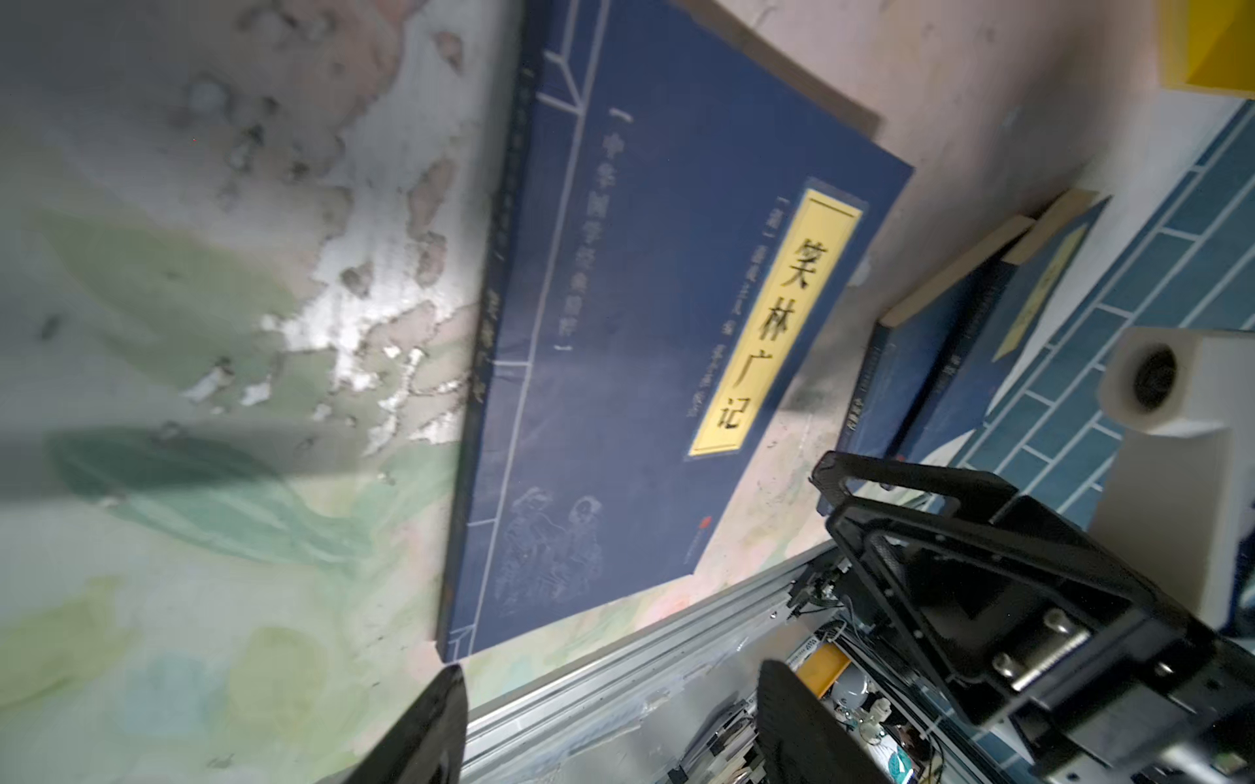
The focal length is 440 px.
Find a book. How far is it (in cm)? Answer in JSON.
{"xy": [695, 202], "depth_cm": 10.6}
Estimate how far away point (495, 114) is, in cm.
8.3
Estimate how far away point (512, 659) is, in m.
0.207
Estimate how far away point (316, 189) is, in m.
0.074
